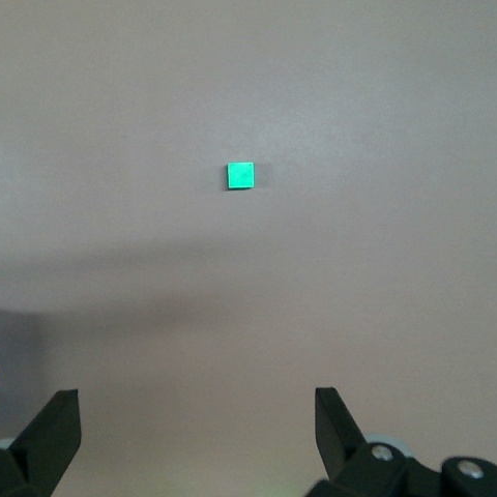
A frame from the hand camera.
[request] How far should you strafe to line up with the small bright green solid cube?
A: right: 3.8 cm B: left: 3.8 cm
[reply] A
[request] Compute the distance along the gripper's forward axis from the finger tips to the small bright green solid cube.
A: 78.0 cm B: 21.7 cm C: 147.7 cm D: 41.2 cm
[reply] D
